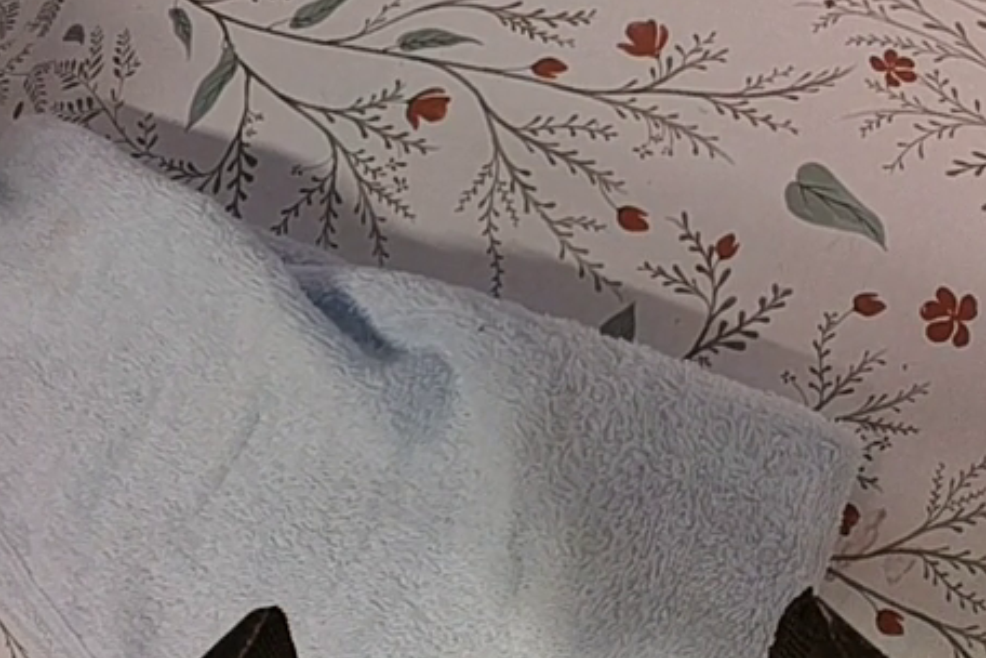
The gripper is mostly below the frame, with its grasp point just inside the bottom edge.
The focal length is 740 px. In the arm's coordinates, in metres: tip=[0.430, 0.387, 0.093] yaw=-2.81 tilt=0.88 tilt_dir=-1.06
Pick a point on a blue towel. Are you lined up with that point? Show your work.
Blue towel: pixel (533, 537)
Where the gripper would land if lowered straight down: (599, 619)
Error right in the picture ≈ -0.014 m
Error up in the picture ≈ 0.020 m
Picture right, in the arm's axes = (cos(yaw), sin(yaw)) = (cos(-2.81), sin(-2.81)) = (-0.946, -0.326)
Picture up, in the arm's axes = (-sin(yaw), cos(yaw)) = (0.326, -0.946)
Move = error right · picture right + error up · picture up = -0.014 · (-0.946, -0.326) + 0.020 · (0.326, -0.946) = (0.020, -0.014) m
Goal = tip + move = (0.430, 0.387) + (0.020, -0.014) = (0.450, 0.373) m
Distance to move = √(0.020² + (-0.014)²) = 0.024 m
Lined up (within 0.02 m)? 0.024 ≥ 0.02, so no
